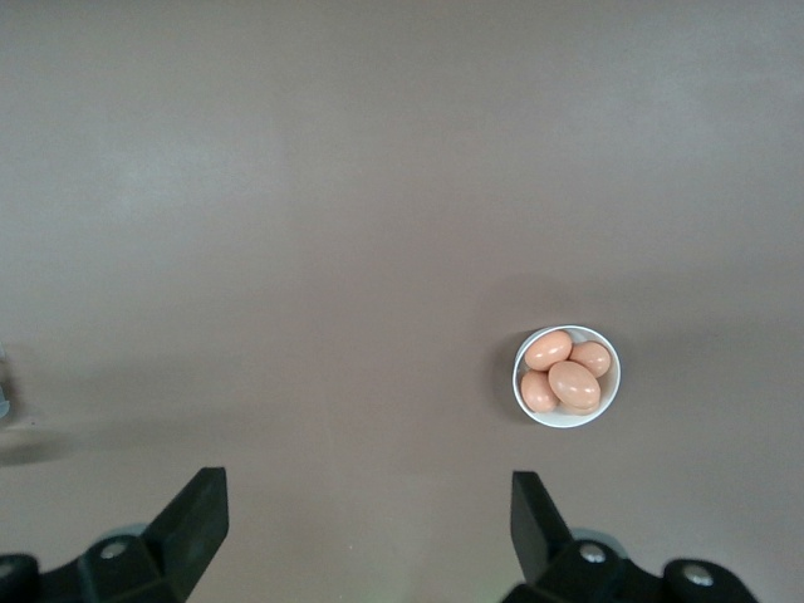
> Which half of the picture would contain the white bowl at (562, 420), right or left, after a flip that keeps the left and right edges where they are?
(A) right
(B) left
A
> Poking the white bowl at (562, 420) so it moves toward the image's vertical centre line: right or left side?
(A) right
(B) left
A
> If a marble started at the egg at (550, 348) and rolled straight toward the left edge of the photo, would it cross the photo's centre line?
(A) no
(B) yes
B
